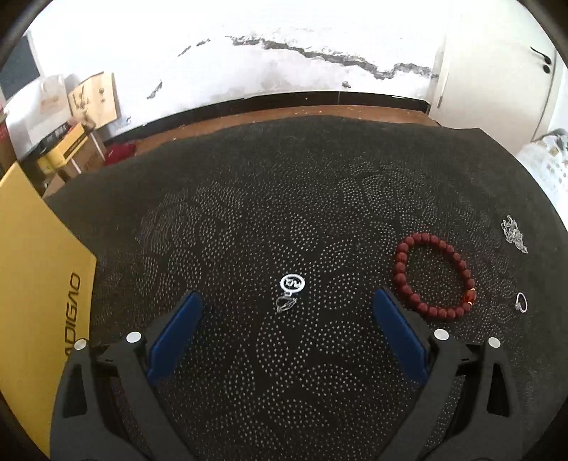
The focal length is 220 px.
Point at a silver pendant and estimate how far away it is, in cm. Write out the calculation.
Position in the image: (293, 284)
Edge pixels: (286, 310), (294, 273)
Size in pixels = sqrt((294 - 286)^2 + (310 - 273)^2) = 38 px
Actual size: about 2.1 cm
Distance = focal length * actual size / size in pixels = 220 * 2.1 / 38 = 12.2 cm
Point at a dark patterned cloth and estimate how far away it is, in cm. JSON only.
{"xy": [222, 213], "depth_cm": 15.1}
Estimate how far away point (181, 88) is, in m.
0.991
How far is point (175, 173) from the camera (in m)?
0.183
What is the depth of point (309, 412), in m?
0.077
